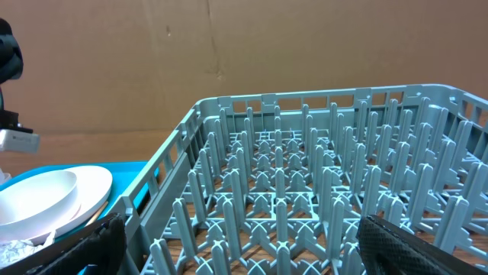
Q1. Going 40 cm along the direction the fingers point: short of the bowl located at x=40, y=202 still? Write 1 for yes and 0 for no.
A1. 0

Q2. How far does the bowl located at x=40, y=202 sit to either side of the jaws?
A2. Left by 33 cm.

